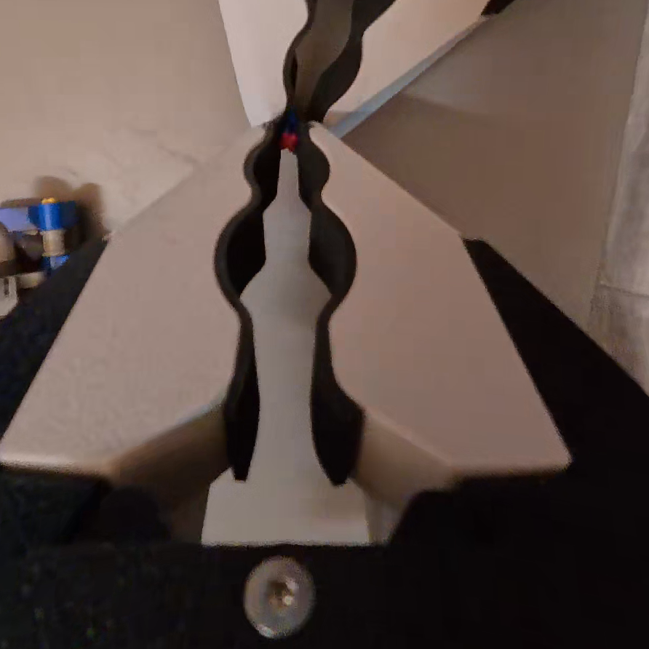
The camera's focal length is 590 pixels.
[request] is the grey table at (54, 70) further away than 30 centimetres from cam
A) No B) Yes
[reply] A) No
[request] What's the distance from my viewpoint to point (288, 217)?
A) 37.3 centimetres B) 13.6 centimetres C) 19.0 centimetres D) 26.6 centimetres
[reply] C) 19.0 centimetres
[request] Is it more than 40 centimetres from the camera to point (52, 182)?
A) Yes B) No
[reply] B) No
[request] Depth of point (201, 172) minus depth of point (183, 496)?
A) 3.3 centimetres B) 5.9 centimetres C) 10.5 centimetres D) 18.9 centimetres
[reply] A) 3.3 centimetres
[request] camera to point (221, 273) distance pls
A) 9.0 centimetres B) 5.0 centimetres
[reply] A) 9.0 centimetres
